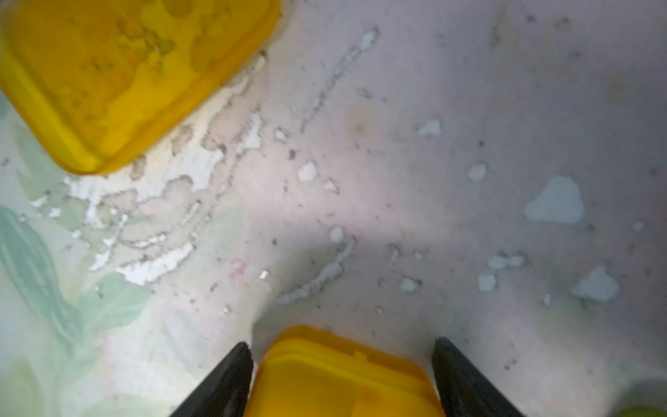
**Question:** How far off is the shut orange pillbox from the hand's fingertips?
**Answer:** The gap between the jaw tips and the shut orange pillbox is about 1.3 cm.

